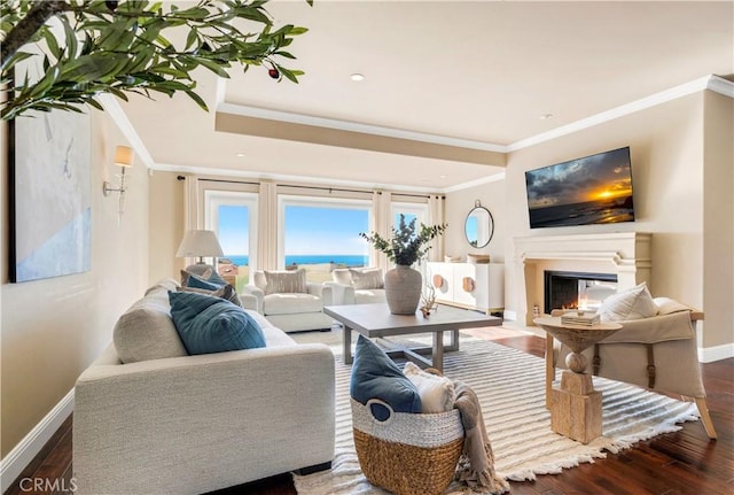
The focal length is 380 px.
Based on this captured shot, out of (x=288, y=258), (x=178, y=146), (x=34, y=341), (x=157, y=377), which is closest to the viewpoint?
(x=157, y=377)

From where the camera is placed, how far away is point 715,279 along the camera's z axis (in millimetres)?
3498

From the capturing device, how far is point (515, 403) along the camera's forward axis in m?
2.56

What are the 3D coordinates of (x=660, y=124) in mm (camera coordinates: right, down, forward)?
(2899, -1214, 3752)

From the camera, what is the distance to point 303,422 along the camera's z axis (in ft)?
5.51

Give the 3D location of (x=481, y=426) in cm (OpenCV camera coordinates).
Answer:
(52, 81, 172)

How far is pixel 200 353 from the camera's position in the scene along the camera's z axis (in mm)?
1615

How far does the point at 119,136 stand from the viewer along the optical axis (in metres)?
3.66

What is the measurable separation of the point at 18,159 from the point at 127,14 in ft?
5.63

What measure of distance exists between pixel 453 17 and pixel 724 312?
12.2 feet

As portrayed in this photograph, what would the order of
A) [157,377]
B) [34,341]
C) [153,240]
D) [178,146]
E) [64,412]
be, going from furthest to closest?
[153,240] → [178,146] → [64,412] → [34,341] → [157,377]

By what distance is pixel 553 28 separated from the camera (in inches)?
103

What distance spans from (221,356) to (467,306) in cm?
532

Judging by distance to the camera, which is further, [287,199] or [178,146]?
[287,199]

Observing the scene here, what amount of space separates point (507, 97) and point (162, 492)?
3977 mm

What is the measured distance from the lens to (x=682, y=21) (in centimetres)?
256

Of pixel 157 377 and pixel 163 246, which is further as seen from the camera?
pixel 163 246

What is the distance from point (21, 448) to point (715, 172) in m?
5.37

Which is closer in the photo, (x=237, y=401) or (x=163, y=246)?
(x=237, y=401)

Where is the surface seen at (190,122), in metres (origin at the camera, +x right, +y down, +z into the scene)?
(-1.71, -1.22, 3.69)

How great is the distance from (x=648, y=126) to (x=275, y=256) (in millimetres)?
5203

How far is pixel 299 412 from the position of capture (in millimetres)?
1667

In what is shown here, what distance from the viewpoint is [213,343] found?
1.62 metres
